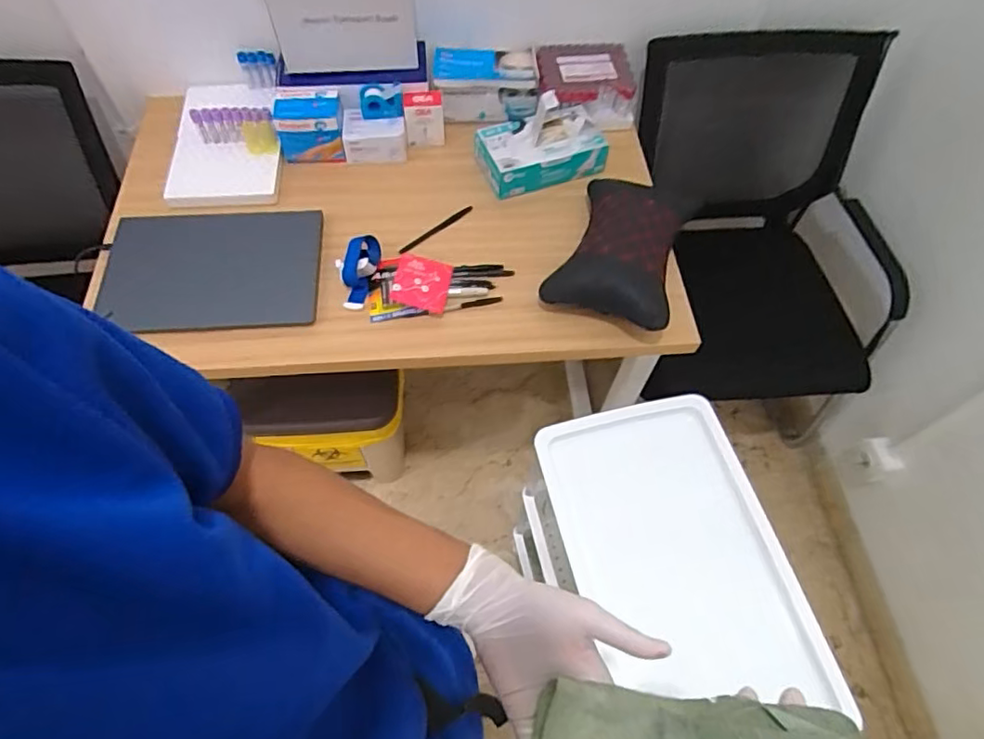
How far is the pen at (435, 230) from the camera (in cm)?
93.6
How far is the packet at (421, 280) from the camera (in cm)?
86.4
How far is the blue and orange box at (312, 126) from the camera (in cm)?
97.7
